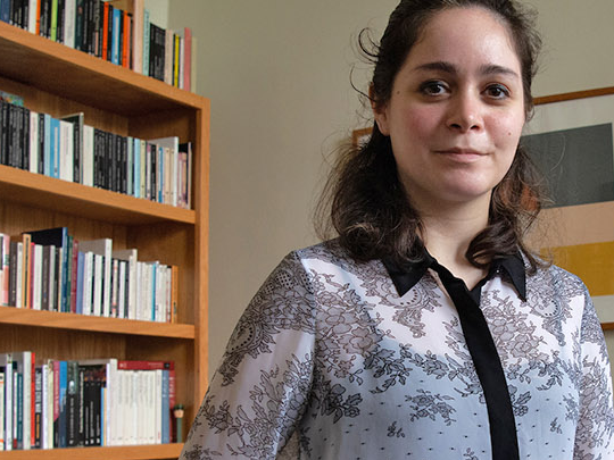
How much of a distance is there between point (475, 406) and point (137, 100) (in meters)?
2.46

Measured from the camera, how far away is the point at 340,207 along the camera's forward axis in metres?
1.21

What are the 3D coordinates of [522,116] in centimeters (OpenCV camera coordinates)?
(22, -12, 116)

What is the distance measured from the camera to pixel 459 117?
1083 millimetres

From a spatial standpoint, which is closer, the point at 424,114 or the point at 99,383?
the point at 424,114

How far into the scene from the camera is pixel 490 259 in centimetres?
116

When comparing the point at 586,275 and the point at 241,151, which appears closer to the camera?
the point at 586,275

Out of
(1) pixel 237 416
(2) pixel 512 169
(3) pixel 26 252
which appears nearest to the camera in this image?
(1) pixel 237 416

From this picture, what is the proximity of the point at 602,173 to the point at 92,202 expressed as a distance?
132 cm

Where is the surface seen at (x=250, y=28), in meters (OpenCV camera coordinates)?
(-0.17, -0.64, 3.74)

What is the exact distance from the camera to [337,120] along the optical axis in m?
3.47

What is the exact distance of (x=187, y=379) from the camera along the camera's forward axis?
3.33m

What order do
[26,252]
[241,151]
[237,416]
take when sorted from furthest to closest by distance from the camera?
1. [241,151]
2. [26,252]
3. [237,416]

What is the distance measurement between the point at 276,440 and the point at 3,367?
191 cm

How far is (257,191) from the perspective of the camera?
11.9 feet

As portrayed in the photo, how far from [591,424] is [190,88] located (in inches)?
96.4

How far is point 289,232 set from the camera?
355 centimetres

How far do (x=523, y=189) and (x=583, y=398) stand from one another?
0.25 m

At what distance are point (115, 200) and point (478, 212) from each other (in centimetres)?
203

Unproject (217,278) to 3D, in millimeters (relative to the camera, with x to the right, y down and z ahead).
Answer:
(-276, 155, 3700)

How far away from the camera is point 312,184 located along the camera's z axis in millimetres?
3515

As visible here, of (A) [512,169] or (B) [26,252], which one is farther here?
(B) [26,252]

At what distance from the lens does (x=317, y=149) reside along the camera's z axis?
3.52 metres
